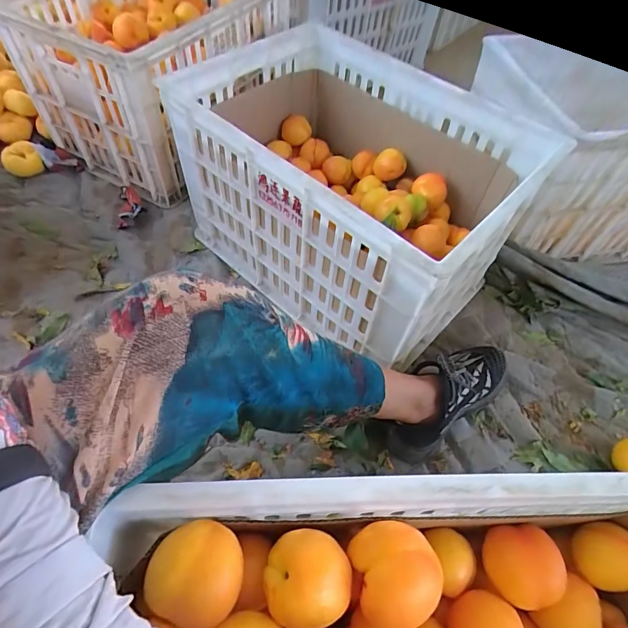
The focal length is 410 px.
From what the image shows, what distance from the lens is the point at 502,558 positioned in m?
0.373

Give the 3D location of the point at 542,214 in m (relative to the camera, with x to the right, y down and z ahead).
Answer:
(0.397, -0.173, 0.709)

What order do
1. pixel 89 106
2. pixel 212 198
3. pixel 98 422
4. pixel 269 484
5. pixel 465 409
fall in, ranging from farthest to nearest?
pixel 89 106
pixel 212 198
pixel 465 409
pixel 269 484
pixel 98 422

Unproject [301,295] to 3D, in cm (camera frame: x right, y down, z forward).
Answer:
(-2.1, -3.0, 66.7)

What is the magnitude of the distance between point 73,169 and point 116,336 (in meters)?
0.832

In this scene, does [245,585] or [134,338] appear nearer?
[134,338]

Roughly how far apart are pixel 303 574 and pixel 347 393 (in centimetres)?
18.6

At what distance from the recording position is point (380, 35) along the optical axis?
42.22 inches

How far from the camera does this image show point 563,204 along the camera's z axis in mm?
695

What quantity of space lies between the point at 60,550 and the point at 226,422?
13.6 centimetres

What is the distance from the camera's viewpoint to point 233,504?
0.954ft

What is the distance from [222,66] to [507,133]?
43.9cm

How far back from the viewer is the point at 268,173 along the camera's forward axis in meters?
0.540

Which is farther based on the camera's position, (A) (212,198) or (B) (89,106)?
(B) (89,106)

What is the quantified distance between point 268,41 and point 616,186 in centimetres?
63.2

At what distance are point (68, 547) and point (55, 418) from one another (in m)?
0.081

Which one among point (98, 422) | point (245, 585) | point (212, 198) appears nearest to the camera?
point (98, 422)

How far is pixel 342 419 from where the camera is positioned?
483 millimetres

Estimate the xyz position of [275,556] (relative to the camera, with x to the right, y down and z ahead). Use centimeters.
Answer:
(-3.1, 19.2, 32.4)

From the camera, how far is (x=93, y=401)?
10.53 inches

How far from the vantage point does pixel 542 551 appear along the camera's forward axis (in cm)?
36.7

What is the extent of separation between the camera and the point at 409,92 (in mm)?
692

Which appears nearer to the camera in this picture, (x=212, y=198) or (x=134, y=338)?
(x=134, y=338)
